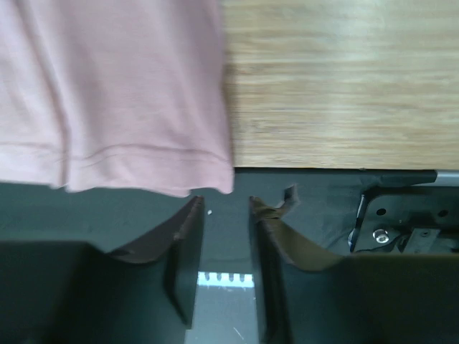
How far across, left or right, is the pink cloth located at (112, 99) from the jaws? Answer in meters.
=> Left: 0.066 m.
How far to go forward till I'm level with the pink cloth? Answer in meters.
=> 0.054 m.
